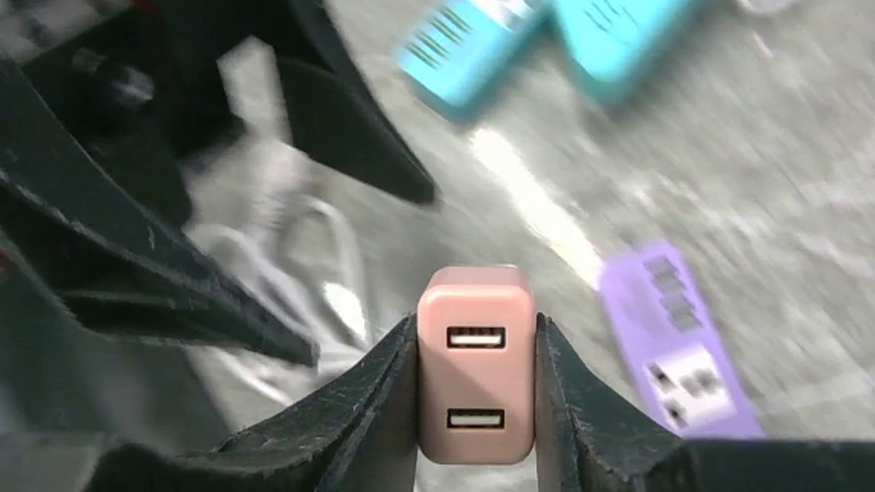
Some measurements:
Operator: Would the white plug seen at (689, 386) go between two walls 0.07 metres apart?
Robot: Yes.
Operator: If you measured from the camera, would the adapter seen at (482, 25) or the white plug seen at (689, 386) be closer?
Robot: The white plug.
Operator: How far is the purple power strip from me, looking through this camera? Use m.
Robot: 0.317 metres.
